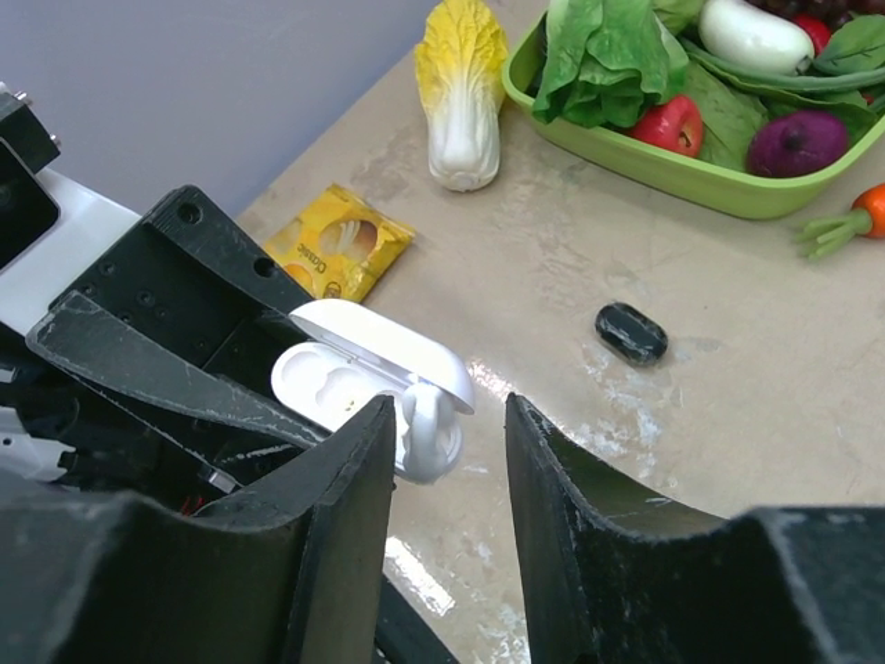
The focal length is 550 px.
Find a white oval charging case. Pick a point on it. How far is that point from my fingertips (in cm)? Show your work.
Where the fingertips would meet: at (448, 406), depth ≈ 14.9 cm
White oval charging case: at (364, 356), depth ≈ 16.8 cm
Ahead = object depth − fingertip depth = 16.8 − 14.9 = 1.9 cm
Right of the fingertips ≈ -2.6 cm
Down from the fingertips ≈ -1.3 cm
Straight-line distance = √(ahead² + right² + down²) = √(1.9² + (-2.6)² + (-1.3)²) = 3.5 cm
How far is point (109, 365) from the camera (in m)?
0.171
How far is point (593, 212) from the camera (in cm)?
56.1
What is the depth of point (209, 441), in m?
0.201
